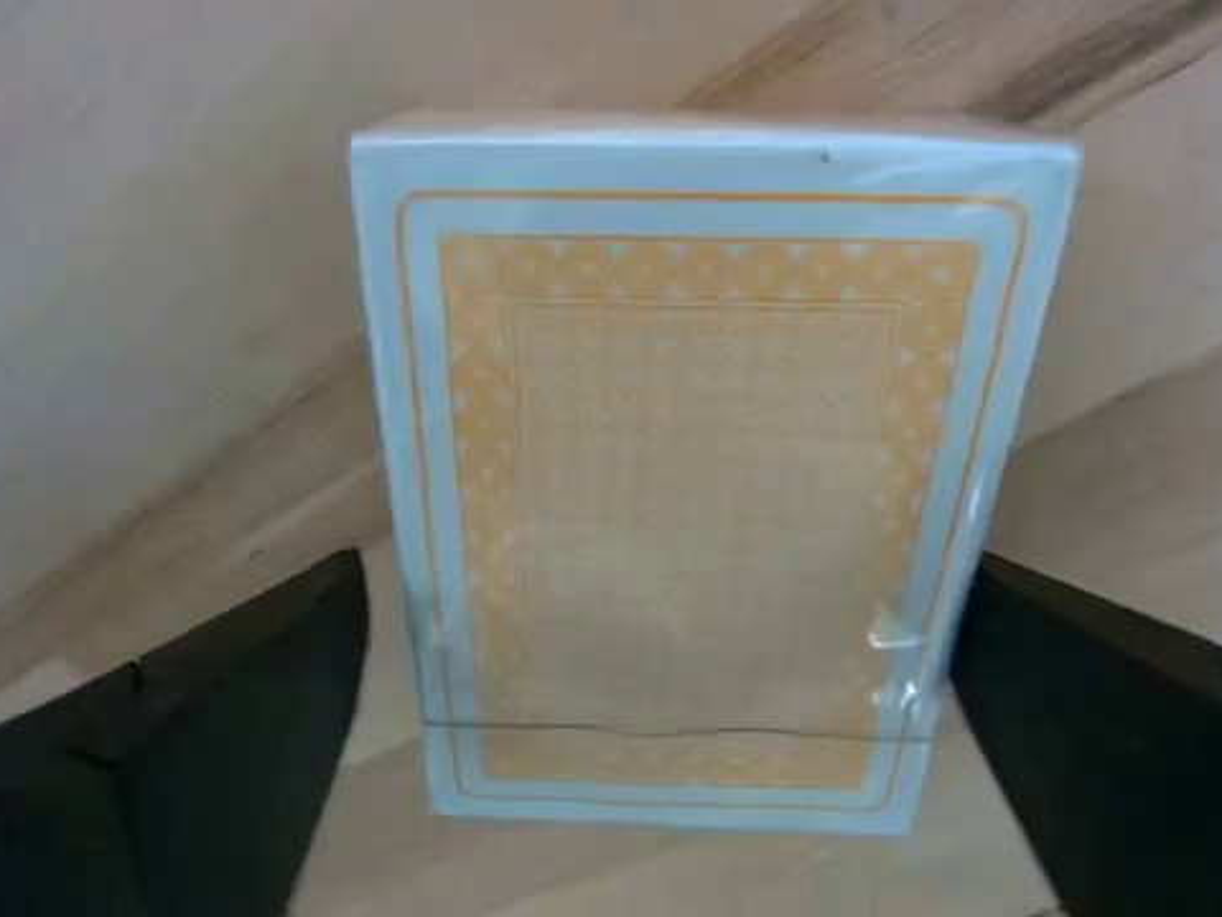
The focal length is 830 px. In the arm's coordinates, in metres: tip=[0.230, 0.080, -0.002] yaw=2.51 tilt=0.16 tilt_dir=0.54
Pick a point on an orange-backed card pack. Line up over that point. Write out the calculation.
Orange-backed card pack: at (696, 459)
Spot straight below the gripper: (674, 594)
Offset right in the picture ≈ 0.000 m
Offset up in the picture ≈ 0.027 m
Picture right, in the arm's axes = (cos(yaw), sin(yaw)) = (cos(2.51), sin(2.51)) = (-0.807, 0.590)
Picture up, in the arm's axes = (-sin(yaw), cos(yaw)) = (-0.590, -0.807)
Move = offset right * picture right + offset up * picture up = 0.000 * (-0.807, 0.590) + 0.027 * (-0.590, -0.807) = (-0.016, -0.022) m
Target = tip + move = (0.230, 0.080) + (-0.016, -0.022) = (0.214, 0.058) m
Length of the move = sqrt((-0.016)^2 + (-0.022)^2) = 0.027 m
Lined up already (within 0.02 m)? 0.027 >= 0.02, so no
